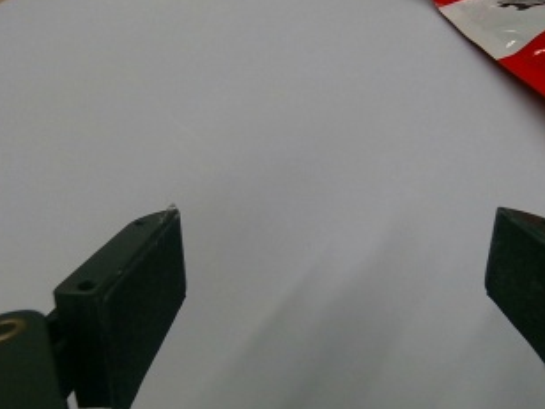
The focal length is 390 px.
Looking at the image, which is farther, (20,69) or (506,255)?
(20,69)

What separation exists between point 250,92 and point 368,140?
74 mm

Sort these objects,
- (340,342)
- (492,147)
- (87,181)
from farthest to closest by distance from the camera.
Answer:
(87,181) > (492,147) > (340,342)

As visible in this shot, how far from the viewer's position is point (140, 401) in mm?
135

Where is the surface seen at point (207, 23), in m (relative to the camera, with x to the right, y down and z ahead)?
(-0.042, -0.120, 0.257)

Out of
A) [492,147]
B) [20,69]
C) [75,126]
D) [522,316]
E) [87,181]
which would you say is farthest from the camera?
[20,69]

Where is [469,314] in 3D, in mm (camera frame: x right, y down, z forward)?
(68, 38, 127)

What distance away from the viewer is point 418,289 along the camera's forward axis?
0.444 ft

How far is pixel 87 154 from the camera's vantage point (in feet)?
0.692

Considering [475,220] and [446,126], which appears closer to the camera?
[475,220]

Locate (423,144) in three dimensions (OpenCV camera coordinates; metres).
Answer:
(0.068, -0.027, 0.170)

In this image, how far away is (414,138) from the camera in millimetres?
172

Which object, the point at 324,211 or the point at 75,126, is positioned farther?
the point at 75,126

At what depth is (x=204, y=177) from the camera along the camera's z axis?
0.185 meters

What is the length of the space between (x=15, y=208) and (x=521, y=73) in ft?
0.838

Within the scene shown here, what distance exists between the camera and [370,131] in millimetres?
180

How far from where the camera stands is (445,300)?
131 mm

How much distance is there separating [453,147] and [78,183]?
0.599 feet

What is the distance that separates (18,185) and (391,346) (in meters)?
0.200

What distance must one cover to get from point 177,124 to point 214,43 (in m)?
0.070

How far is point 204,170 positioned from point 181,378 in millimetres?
93

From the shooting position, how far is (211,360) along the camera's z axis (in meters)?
0.138

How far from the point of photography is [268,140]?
19.0 cm
